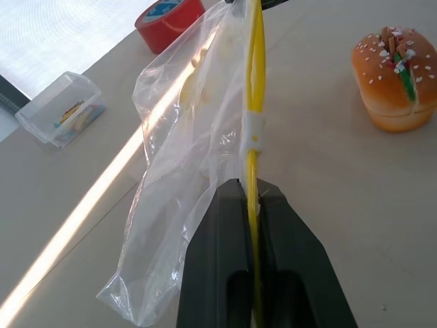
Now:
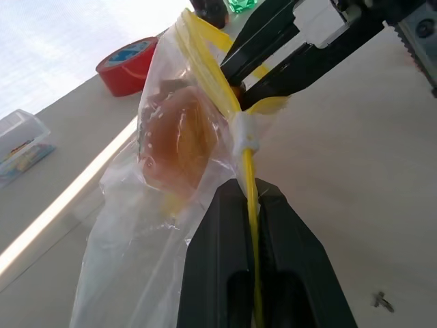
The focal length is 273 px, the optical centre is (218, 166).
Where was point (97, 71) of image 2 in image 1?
[137, 27]
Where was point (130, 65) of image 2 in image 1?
[169, 19]
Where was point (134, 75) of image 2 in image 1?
[174, 29]
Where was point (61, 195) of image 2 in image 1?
[120, 152]
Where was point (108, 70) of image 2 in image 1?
[148, 26]
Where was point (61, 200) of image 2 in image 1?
[120, 157]
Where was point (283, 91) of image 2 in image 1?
moved
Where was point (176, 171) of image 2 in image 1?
hidden
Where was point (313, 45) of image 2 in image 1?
out of view
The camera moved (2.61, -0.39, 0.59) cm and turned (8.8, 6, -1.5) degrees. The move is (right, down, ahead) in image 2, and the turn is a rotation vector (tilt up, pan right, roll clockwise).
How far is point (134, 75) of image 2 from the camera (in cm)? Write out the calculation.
In image 1: (174, 29)
Lens distortion: small
With the camera's turn undone = (174, 29) rotated by (-8.8, -6, 1.5) degrees = (151, 74)
Disparity in x = 151 - 134 = 17 px
Pixels from centre = 151 - 218 = -67 px
Depth = (focal length * move right - pixels from centre * move ahead) / disparity = (273 * 2.61 - (-67) * 0.59) / 17 = (712.53 - (-39.53)) / 17 = 752.06 / 17 = 44.2 cm
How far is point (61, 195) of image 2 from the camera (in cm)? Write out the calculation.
In image 1: (120, 152)
Lens distortion: small
With the camera's turn undone = (120, 152) rotated by (-8.8, -6, 1.5) degrees = (86, 191)
Disparity in x = 86 - 61 = 25 px
Pixels from centre = 86 - 218 = -132 px
Depth = (focal length * move right - pixels from centre * move ahead) / disparity = (273 * 2.61 - (-132) * 0.59) / 25 = (712.53 - (-77.88)) / 25 = 790.41 / 25 = 31.6 cm
